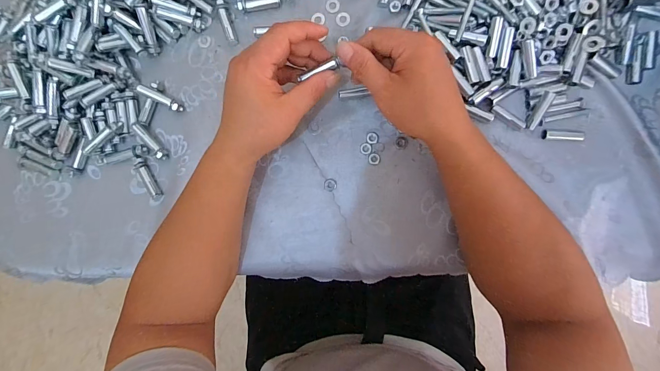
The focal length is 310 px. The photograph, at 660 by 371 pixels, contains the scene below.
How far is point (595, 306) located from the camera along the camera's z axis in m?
0.279

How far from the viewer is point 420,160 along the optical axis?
1.170ft

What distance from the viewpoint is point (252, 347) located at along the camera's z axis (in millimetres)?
566

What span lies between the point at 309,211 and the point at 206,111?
0.174 m

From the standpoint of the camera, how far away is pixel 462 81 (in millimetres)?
335

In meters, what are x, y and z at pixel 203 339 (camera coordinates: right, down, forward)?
(-0.135, 0.165, 0.334)

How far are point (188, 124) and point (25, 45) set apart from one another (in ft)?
0.652

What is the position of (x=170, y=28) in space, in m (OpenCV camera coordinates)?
(-0.190, -0.187, 0.371)

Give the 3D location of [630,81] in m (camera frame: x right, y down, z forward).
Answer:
(0.324, -0.112, 0.336)

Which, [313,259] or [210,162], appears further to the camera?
[313,259]

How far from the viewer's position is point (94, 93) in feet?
1.214

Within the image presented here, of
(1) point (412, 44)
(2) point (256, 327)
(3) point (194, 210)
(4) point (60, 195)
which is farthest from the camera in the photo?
(2) point (256, 327)

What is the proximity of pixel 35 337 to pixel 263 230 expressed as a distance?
1.360 meters

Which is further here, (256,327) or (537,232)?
(256,327)

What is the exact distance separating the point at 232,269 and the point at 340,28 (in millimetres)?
305

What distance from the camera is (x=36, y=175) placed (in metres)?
0.389

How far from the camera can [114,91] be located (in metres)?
0.379

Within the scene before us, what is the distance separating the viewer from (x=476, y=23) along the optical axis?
1.104 feet

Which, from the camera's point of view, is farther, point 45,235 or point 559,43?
point 45,235

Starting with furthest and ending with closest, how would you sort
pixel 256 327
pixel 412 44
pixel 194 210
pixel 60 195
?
pixel 256 327, pixel 60 195, pixel 194 210, pixel 412 44

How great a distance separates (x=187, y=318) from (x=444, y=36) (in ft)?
1.307

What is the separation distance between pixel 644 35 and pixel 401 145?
0.279 meters

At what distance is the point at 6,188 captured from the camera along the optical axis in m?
0.394
